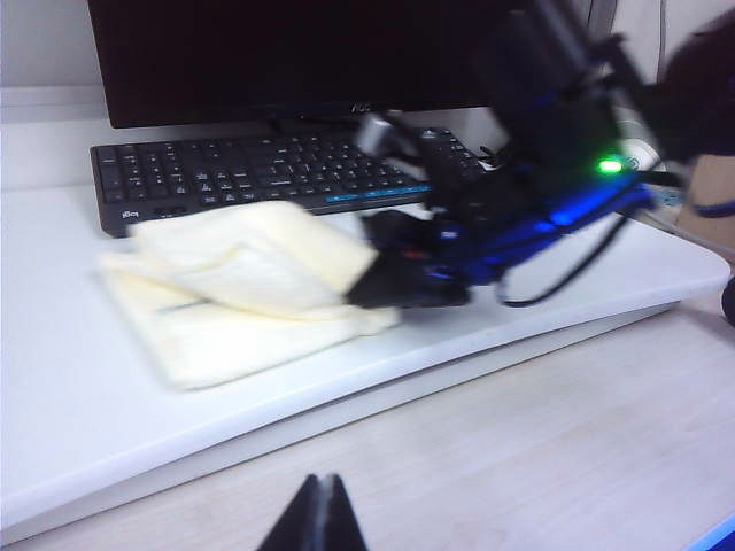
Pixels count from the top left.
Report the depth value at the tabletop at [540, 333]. Approx. 16.0 inches
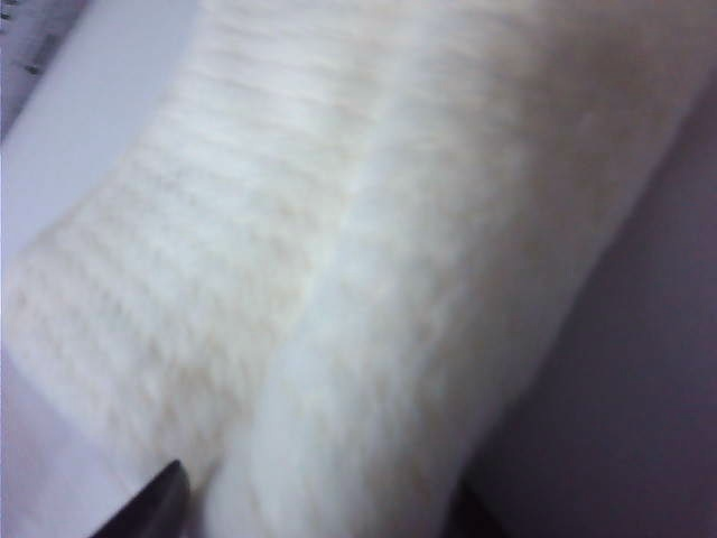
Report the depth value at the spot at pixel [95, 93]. Approx. 10.7 inches
